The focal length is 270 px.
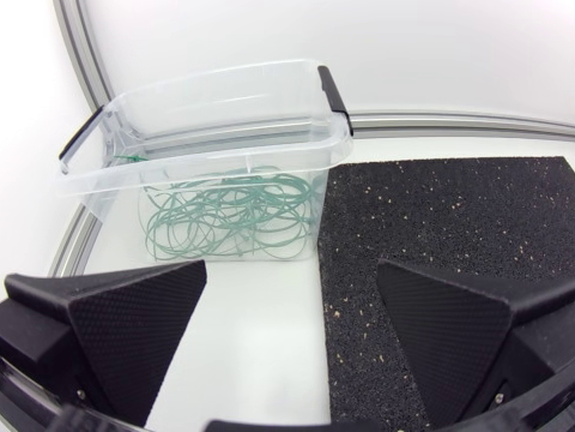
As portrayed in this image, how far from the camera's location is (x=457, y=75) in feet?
1.286

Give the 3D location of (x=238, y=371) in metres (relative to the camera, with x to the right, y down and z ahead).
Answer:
(-0.049, 0.157, 0.239)

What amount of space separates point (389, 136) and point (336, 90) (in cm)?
28.4

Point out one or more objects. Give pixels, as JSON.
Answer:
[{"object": "transparent bin", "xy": [207, 109]}]

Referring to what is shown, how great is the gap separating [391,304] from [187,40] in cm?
45.7

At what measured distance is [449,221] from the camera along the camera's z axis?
1.024ft

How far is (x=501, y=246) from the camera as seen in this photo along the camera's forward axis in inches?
10.82

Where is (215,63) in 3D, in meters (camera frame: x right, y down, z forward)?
(-0.123, -0.253, 0.390)

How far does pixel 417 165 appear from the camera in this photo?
1.260 feet

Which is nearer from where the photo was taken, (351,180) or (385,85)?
(351,180)

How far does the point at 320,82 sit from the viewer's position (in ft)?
0.757

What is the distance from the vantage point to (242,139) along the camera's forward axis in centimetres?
46.9

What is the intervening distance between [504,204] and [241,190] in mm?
380

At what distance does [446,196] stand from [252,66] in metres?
0.313

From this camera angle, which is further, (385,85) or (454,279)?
(385,85)

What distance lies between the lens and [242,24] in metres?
0.342

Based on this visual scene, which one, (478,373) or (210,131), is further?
(210,131)

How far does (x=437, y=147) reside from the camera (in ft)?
1.412
